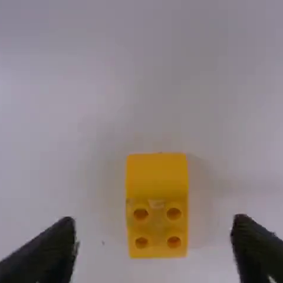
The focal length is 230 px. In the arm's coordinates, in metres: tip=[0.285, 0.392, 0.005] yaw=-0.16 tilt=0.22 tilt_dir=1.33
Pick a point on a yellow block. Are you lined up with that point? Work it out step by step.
Yellow block: at (157, 177)
Going straight down, the gripper lands at: (154, 213)
Gap right in the picture ≈ 0.001 m
Gap up in the picture ≈ 0.016 m
Picture right, in the arm's axes = (cos(yaw), sin(yaw)) = (cos(-0.16), sin(-0.16)) = (0.987, -0.159)
Picture up, in the arm's axes = (-sin(yaw), cos(yaw)) = (0.159, 0.987)
Move = gap right · picture right + gap up · picture up = 0.001 · (0.987, -0.159) + 0.016 · (0.159, 0.987) = (0.004, 0.016) m
New position = tip + move = (0.285, 0.392) + (0.004, 0.016) = (0.289, 0.408) m
Distance to move = √(0.004² + 0.016²) = 0.016 m
Lined up (within 0.02 m)? 0.016 < 0.02, so yes
